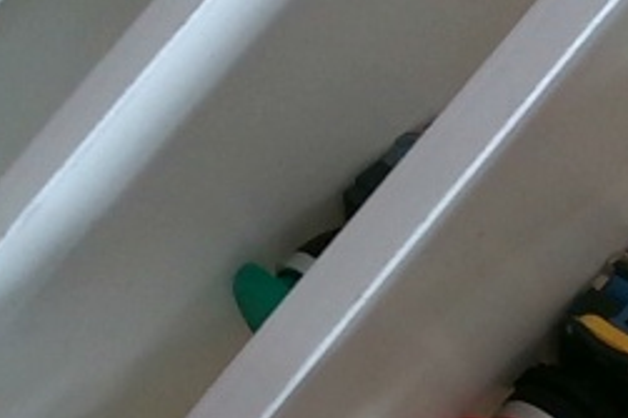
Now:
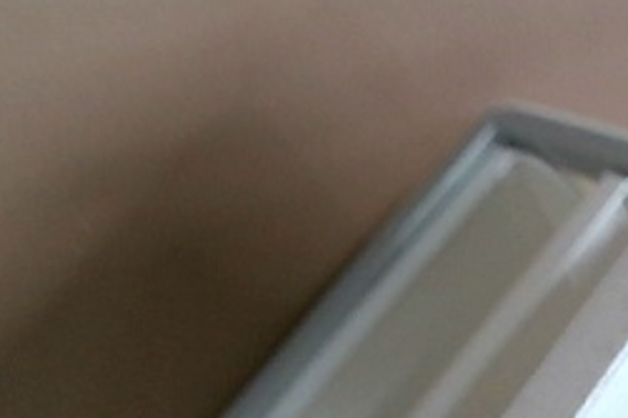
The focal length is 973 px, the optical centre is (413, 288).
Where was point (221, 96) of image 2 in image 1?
out of view
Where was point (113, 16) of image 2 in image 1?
out of view
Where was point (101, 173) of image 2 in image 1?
out of view
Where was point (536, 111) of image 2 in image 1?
out of view
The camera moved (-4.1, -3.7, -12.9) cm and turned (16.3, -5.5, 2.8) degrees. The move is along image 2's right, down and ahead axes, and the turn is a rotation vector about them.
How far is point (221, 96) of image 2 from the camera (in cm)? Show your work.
Match in image 1: out of view, so can't triangulate
Depth ≈ 34.1 cm
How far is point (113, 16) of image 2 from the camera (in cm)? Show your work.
Match in image 1: out of view, so can't triangulate
Depth ≈ 30.6 cm
